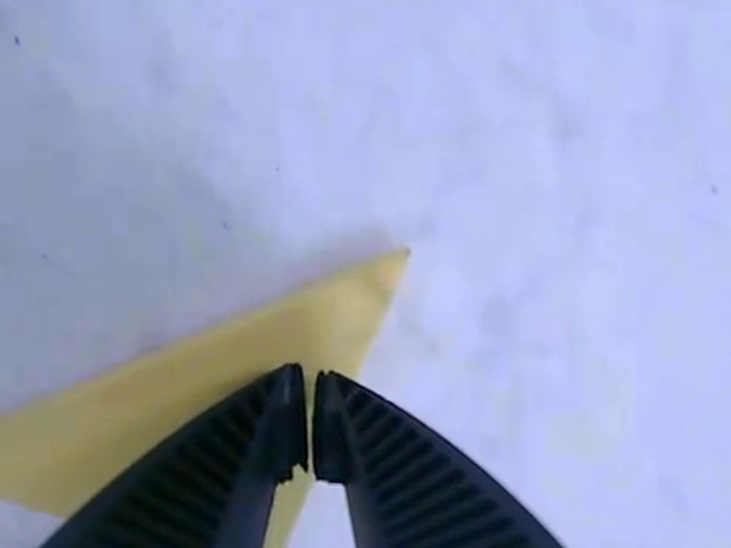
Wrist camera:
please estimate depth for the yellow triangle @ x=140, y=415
13.4 centimeters
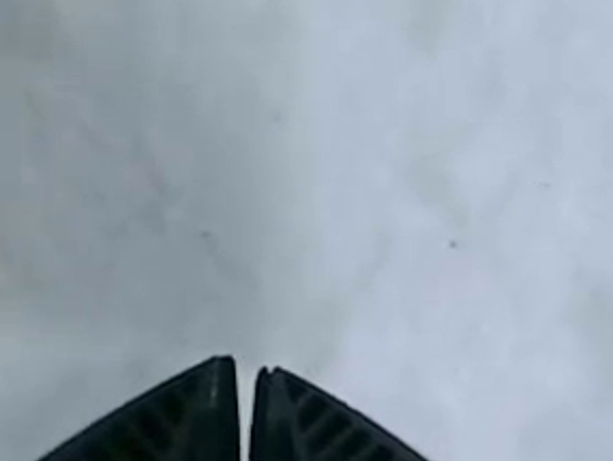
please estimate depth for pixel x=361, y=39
12.4 centimeters
